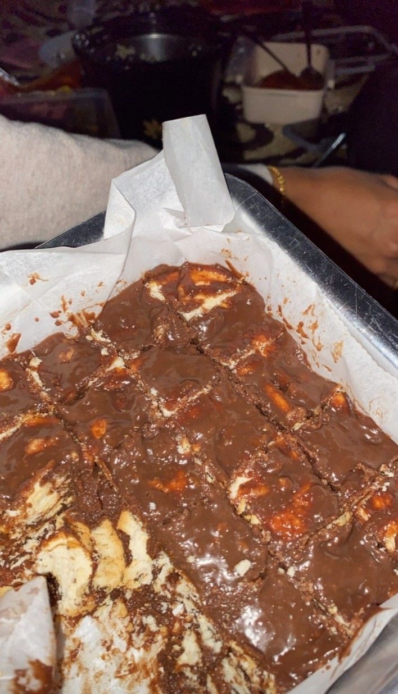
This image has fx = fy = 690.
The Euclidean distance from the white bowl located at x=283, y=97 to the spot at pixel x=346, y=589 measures 75 centimetres.
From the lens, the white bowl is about 98 centimetres away.
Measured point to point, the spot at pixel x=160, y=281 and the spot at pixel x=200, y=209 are 7 centimetres apart.
